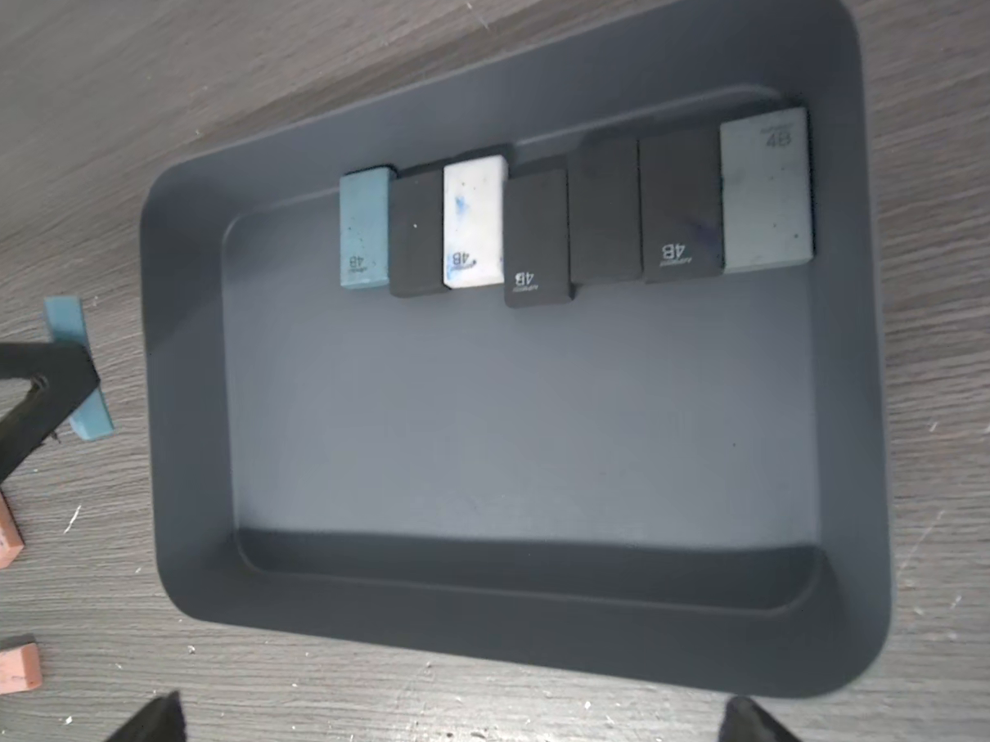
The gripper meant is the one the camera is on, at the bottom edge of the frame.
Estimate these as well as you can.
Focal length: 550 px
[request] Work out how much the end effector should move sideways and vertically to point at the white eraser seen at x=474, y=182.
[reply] Shift 0.3 cm right and 6.5 cm up.
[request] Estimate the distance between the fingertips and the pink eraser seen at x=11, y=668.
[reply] It's 39.7 cm.
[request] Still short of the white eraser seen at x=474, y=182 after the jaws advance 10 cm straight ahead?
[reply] yep
